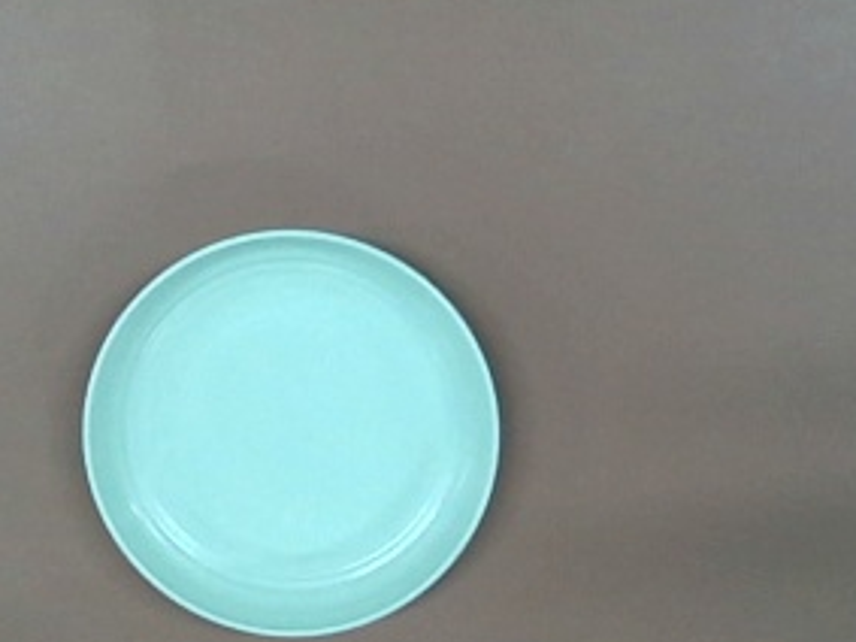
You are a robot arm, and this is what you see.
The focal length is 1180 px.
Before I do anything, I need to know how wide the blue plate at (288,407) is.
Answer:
19.8 centimeters
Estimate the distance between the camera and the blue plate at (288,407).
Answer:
57.7 centimeters
